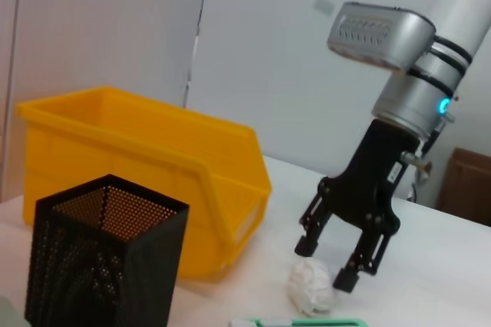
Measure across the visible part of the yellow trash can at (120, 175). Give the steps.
True size ≈ 24.0 cm
Endpoints: (25, 148), (263, 217)
Size in pixels = √((263 − 25)² + (217 − 148)²) = 248 px
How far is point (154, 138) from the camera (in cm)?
57.6
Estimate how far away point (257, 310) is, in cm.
45.1
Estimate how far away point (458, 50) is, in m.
0.458
